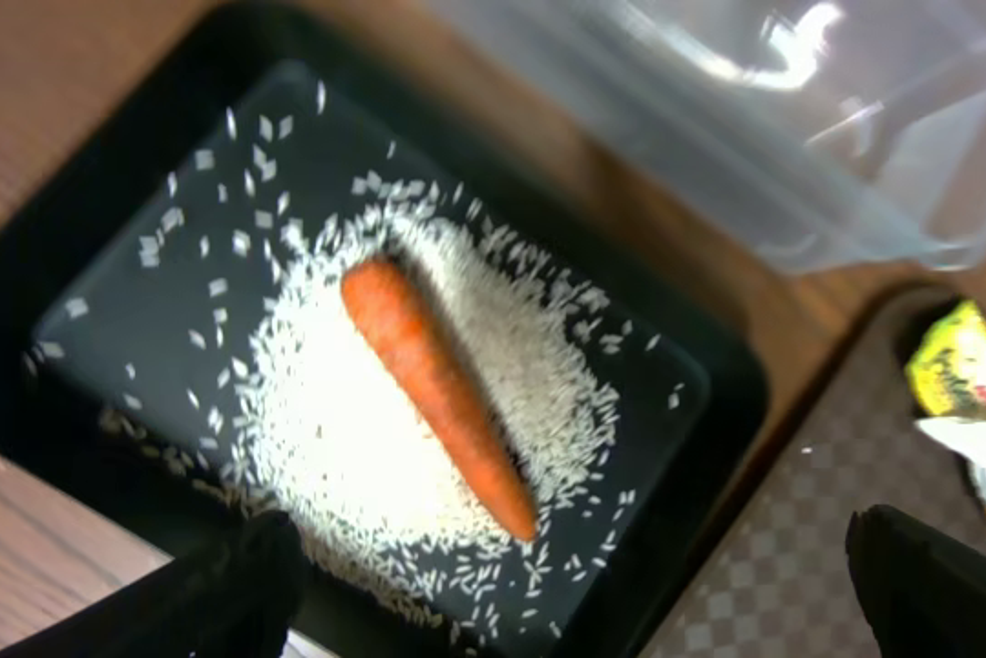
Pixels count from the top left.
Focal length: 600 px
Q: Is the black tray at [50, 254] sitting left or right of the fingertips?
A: Left
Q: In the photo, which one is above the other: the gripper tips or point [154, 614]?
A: The gripper tips
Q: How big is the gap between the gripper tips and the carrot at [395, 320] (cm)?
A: About 15.5 cm
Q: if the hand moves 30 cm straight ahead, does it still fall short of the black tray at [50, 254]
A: No
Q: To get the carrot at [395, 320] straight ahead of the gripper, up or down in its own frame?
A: Down
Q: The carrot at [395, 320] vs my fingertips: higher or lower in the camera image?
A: Higher
